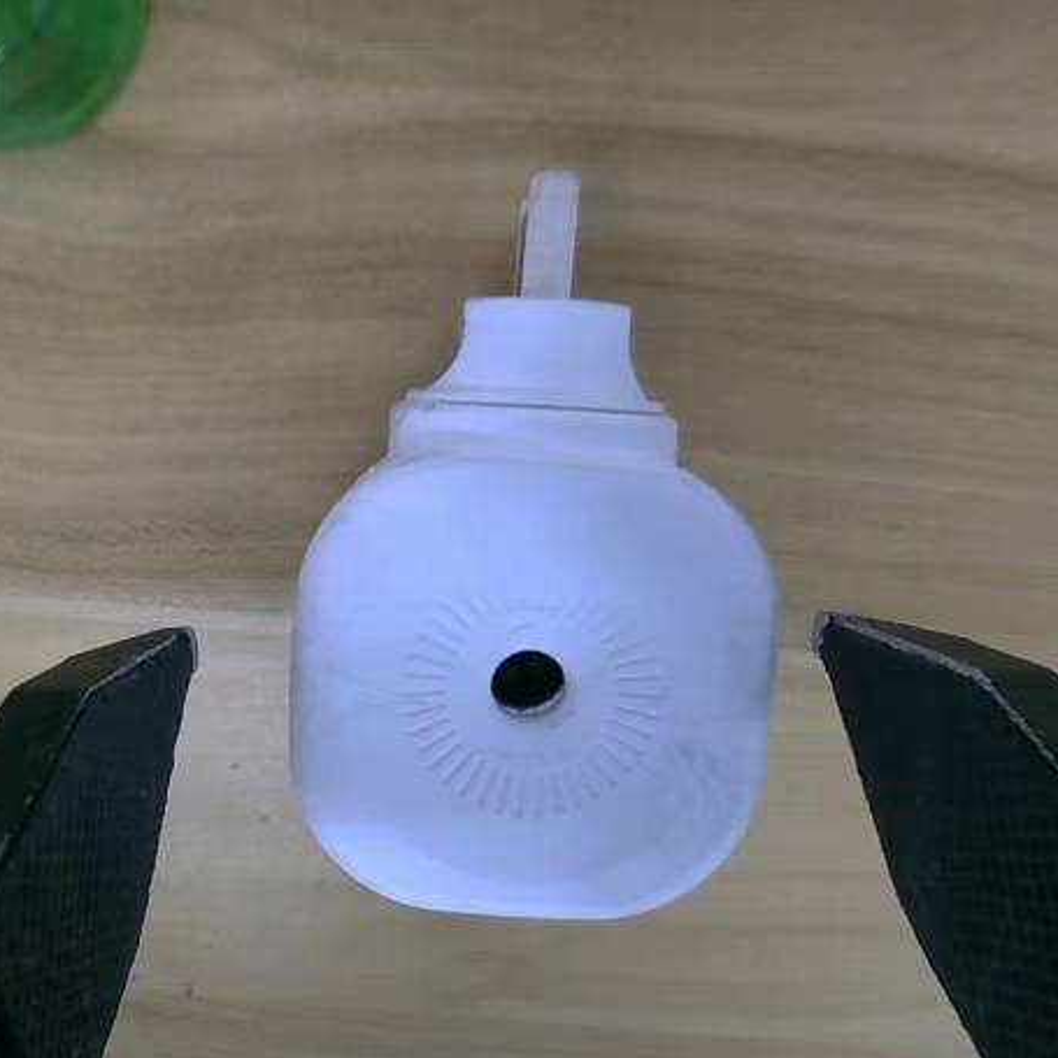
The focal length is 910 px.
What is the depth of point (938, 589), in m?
0.13
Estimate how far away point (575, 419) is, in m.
0.09
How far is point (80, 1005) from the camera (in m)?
0.07
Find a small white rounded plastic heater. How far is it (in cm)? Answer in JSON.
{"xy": [538, 628], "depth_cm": 8.9}
